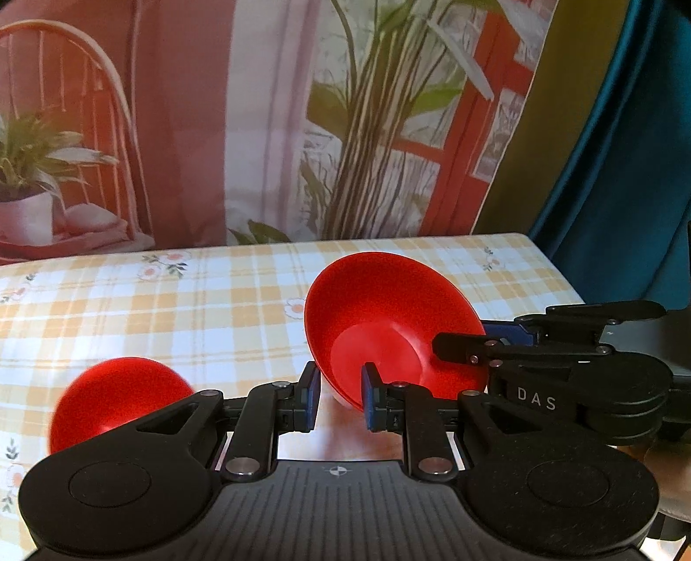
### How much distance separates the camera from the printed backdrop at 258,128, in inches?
Roughly 12.6 inches

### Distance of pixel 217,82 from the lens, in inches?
Roughly 10.6 inches

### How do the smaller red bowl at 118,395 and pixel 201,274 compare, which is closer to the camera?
The smaller red bowl at 118,395

